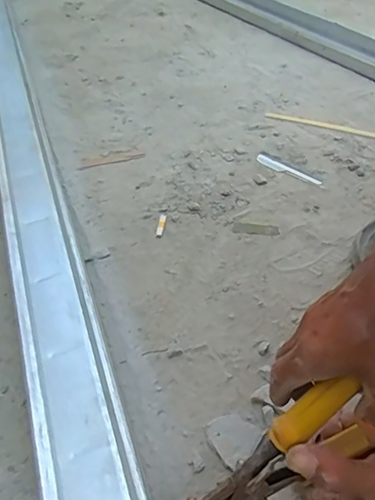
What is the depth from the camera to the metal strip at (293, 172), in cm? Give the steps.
Edges: (257, 155), (320, 186)
Actual size across the view ≈ 10.3 cm
Size in pixels = √((320 − 257)² + (186 − 155)²) = 70 px
Focal length ≈ 480 px
Distance = focal length × actual size ÷ size in pixels = 480 × 10.3 ÷ 70 = 70.6 cm
